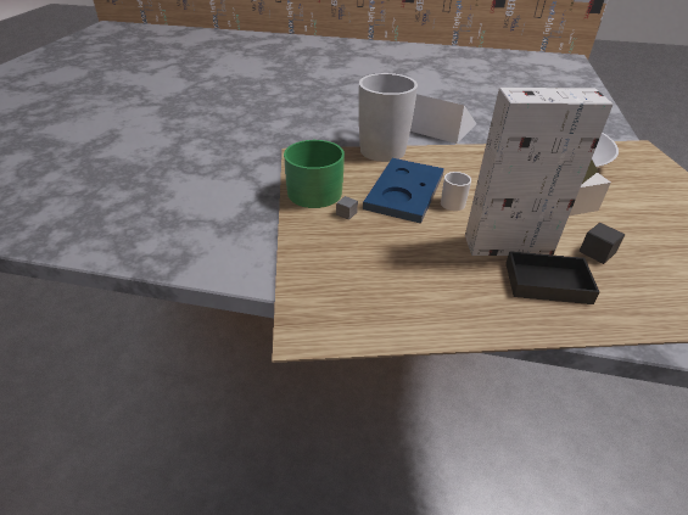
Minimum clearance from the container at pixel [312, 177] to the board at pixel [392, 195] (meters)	0.036 metres
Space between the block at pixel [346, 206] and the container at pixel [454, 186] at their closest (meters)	0.115 metres
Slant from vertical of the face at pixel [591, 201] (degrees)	0°
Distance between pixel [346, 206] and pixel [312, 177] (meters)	0.057 metres
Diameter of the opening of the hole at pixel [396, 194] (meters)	0.040 metres
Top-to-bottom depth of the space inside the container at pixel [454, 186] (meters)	0.035 metres
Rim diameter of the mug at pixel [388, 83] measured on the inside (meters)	0.076 metres
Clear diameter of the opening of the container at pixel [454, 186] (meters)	0.031 metres
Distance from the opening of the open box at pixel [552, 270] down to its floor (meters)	0.016 metres
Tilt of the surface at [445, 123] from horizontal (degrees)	90°
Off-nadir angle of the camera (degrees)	49°
